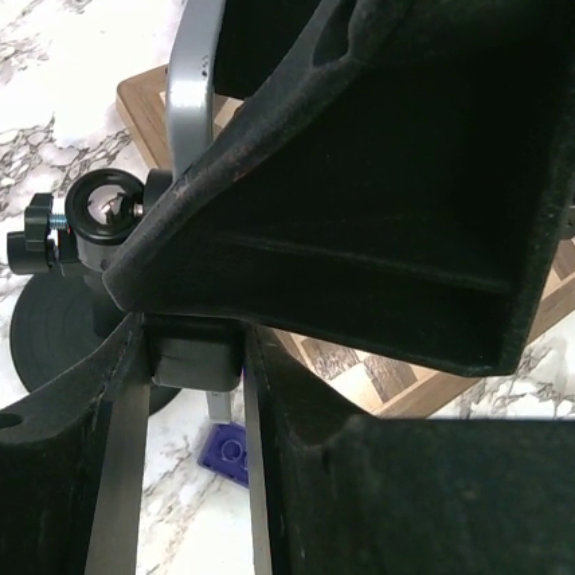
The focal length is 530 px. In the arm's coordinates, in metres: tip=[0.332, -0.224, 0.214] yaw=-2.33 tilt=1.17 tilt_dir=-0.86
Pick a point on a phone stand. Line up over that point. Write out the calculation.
Phone stand: at (65, 327)
Going straight down, the gripper lands at: (200, 325)
Gap right in the image ~ -0.047 m
Gap up in the image ~ 0.025 m
Image right, in the arm's axes = (cos(yaw), sin(yaw)) = (cos(-2.33), sin(-2.33)) = (-0.688, -0.725)
Image up, in the arm's axes = (-sin(yaw), cos(yaw)) = (0.725, -0.688)
Move = gap right * image right + gap up * image up = -0.047 * (-0.688, -0.725) + 0.025 * (0.725, -0.688) = (0.050, 0.017) m
Target = tip + move = (0.332, -0.224) + (0.050, 0.017) = (0.382, -0.207) m
Length of the move = sqrt(0.050**2 + 0.017**2) = 0.053 m
Lined up already (within 0.02 m)? 0.053 >= 0.02, so no
